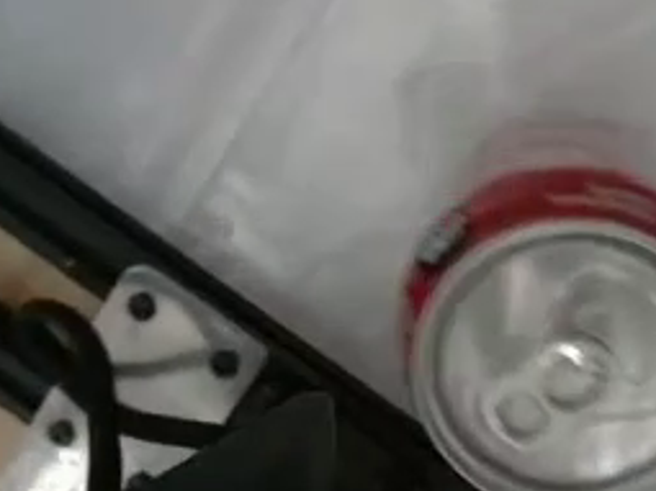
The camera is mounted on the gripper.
The spot at pixel <325, 47> is more remote from the camera than the red can at pixel <574, 340> by 6.1cm.
The real-world distance between the spot at pixel <325, 111> and the red can at pixel <574, 340> is approximately 10.8cm.
The 3D distance between the spot at pixel <621, 8> and the spot at pixel <6, 428> comes to 23.7cm.
The camera sees the spot at pixel <325, 111> at a depth of 25.7cm.
Of the spot at pixel <587, 371> and the spot at pixel <297, 312>, the one with the larger depth is the spot at pixel <297, 312>.
The Euclidean distance from the spot at pixel <587, 371> to the spot at pixel <325, 47> measures 12.4cm.
From where the picture was taken, the spot at pixel <495, 368> is about 19.7cm away.
The nearer to the camera, of the spot at pixel <6, 428> and the spot at pixel <621, 8>, is the spot at pixel <621, 8>.
